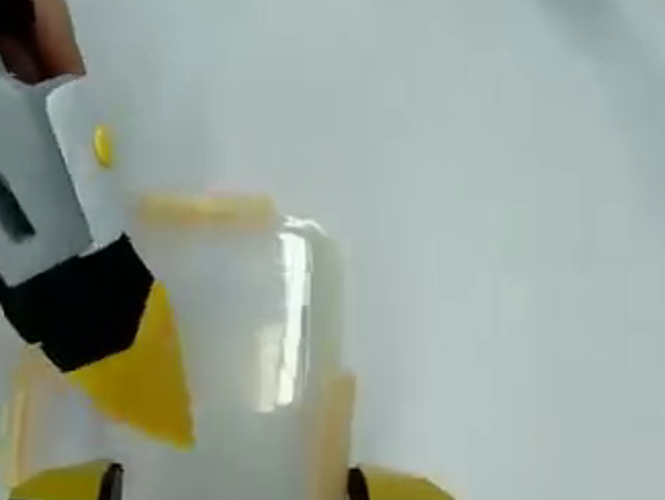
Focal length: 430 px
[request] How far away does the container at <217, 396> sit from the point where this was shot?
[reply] 7.5 in
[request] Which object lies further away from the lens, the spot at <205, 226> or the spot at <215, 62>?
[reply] the spot at <215, 62>
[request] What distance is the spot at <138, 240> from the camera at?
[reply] 8.5 in
